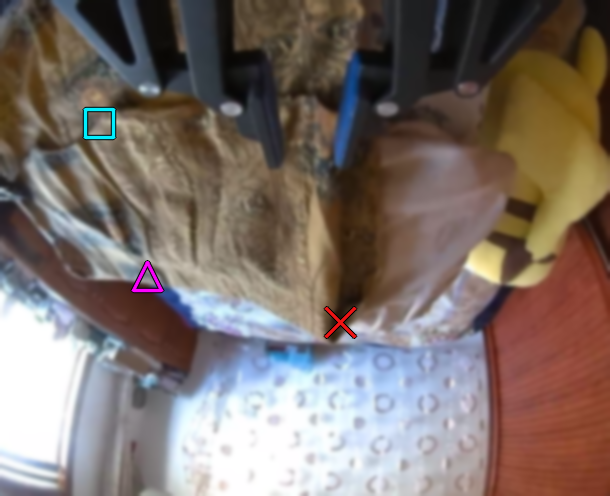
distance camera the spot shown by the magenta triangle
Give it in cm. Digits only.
36.5
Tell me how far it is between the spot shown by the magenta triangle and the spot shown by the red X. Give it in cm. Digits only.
29.8
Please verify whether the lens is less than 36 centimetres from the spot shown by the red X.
yes
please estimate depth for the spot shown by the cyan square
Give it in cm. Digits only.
15.5
